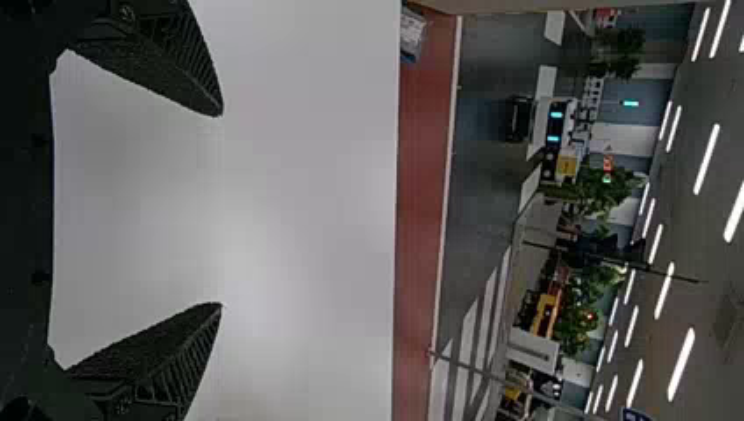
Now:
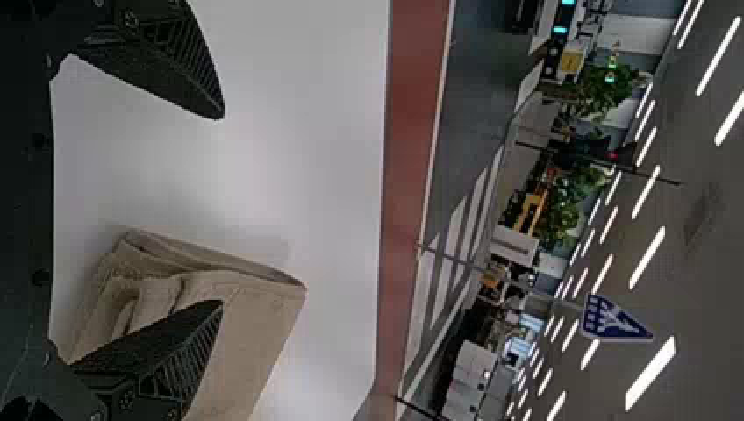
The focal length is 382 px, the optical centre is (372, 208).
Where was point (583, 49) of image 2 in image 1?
[577, 154]
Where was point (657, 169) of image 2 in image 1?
[671, 266]
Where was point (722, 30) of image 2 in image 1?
[704, 136]
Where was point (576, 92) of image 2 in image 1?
[576, 192]
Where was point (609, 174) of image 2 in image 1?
[623, 272]
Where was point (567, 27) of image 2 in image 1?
[559, 136]
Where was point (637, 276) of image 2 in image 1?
[675, 385]
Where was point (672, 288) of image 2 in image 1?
[719, 401]
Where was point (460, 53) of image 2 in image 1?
[462, 162]
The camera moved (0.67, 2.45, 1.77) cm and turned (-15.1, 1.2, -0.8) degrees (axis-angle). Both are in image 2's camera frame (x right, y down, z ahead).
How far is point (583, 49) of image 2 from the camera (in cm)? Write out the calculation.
Match in image 1: (577, 154)
Lens distortion: small
With the camera's turn undone = (577, 154) rotated by (15.1, -1.2, 0.8) degrees = (583, 49)
Shift in x = 583 - 583 = 0 px, too small to triangulate
Depth ≈ 764.3 cm
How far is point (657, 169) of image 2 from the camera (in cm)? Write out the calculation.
Match in image 1: (671, 266)
Lens distortion: small
With the camera's turn undone = (671, 266) rotated by (15.1, -1.2, 0.8) degrees = (656, 169)
Shift in x = 656 - 657 = -1 px, too small to triangulate
Depth ≈ 678.9 cm
